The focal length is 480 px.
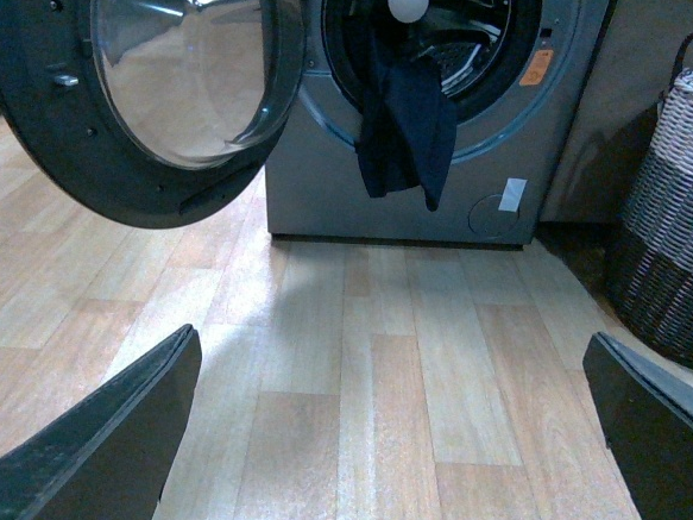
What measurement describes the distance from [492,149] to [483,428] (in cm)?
54.6

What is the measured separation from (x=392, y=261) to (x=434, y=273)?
9.7 cm

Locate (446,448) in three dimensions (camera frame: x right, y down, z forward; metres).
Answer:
(0.147, 0.276, 0.696)

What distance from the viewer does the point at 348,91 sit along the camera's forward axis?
897mm

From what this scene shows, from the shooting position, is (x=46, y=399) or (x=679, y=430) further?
(x=46, y=399)

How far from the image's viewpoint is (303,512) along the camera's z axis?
1.985ft

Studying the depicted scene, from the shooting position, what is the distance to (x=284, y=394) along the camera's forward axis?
2.496 ft

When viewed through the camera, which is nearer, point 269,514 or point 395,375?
point 269,514

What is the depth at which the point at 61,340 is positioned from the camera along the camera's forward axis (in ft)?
2.689

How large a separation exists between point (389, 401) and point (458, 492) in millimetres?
173

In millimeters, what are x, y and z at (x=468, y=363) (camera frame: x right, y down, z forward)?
(218, 184, 845)

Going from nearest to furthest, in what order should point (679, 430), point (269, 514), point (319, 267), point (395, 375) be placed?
1. point (679, 430)
2. point (269, 514)
3. point (395, 375)
4. point (319, 267)

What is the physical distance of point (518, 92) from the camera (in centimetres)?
89.8

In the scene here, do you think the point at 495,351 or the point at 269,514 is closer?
the point at 269,514

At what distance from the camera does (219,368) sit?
2.610 feet

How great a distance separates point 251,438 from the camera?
69.0 centimetres

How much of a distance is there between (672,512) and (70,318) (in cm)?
96.9

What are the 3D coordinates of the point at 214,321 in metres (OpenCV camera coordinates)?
(-0.247, 0.116, 0.887)

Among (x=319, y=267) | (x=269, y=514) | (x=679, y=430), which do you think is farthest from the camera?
(x=319, y=267)

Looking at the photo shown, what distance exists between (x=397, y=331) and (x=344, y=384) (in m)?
0.167

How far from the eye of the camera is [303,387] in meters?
0.775

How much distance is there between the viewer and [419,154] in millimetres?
866

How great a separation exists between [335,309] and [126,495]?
864 millimetres
